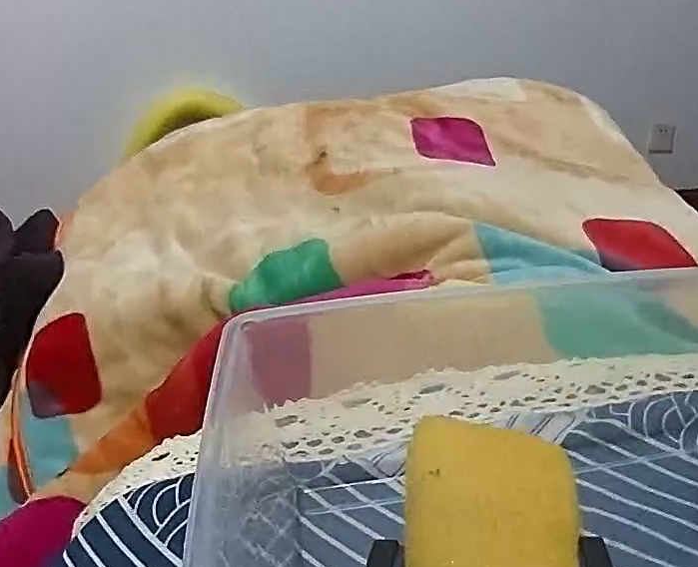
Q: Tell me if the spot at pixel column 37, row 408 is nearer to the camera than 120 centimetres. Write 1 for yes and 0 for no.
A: 1
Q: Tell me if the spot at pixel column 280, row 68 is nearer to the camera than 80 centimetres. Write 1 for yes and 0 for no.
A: 0
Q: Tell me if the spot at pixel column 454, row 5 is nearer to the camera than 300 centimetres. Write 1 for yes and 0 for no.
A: 1
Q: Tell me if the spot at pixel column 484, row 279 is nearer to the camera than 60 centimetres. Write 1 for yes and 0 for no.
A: 1
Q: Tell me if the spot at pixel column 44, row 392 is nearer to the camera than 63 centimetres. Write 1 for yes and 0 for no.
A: 1
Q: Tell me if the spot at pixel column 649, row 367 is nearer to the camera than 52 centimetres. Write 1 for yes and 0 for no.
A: 1
